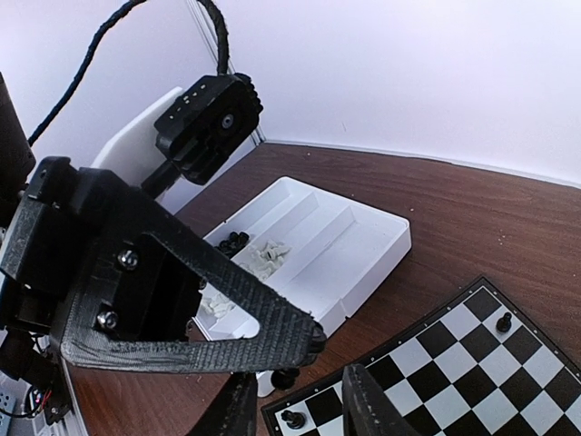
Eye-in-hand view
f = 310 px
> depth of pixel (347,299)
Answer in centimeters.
Measured from the camera, pixel (347,299) is 32.3 centimeters away.
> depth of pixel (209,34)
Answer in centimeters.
Measured from the camera, pixel (209,34) is 68.5 centimeters away.
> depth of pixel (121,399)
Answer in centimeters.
Measured from the camera, pixel (121,399) is 33.6 centimeters away.
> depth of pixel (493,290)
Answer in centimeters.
Measured from the camera, pixel (493,290) is 27.7 centimeters away.
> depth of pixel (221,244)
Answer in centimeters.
Measured from the camera, pixel (221,244) is 50.3 centimeters away.
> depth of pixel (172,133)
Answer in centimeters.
Measured from the camera, pixel (172,133) is 12.5 centimeters away.
